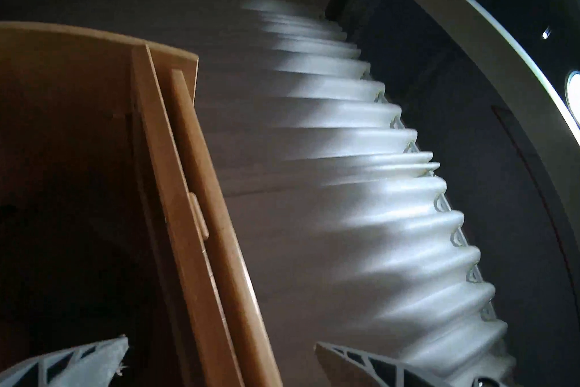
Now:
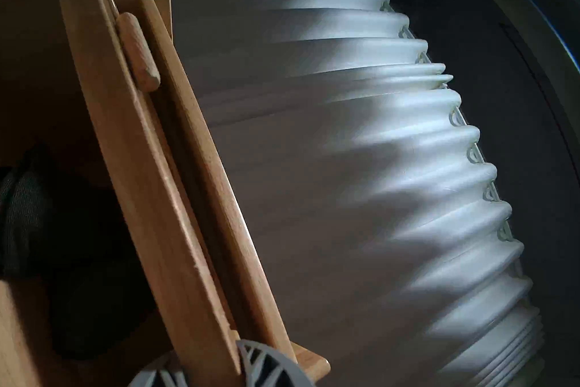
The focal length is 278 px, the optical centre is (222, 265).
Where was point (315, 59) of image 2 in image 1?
[311, 145]
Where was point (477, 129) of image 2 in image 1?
[461, 214]
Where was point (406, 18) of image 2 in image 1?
[398, 109]
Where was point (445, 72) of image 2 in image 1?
[432, 160]
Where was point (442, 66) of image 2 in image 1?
[430, 155]
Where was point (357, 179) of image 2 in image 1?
[345, 258]
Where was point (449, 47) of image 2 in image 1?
[439, 137]
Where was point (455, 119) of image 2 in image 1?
[440, 205]
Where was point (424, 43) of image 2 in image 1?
[414, 133]
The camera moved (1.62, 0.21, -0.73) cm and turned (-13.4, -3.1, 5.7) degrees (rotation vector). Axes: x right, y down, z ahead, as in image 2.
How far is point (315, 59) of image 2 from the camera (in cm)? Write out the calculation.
In image 1: (311, 145)
Lens distortion: too large to triangulate
Depth by eye ≈ 120.4 cm
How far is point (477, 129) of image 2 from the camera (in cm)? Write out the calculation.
In image 1: (461, 214)
Lens distortion: too large to triangulate
Depth by eye ≈ 132.1 cm
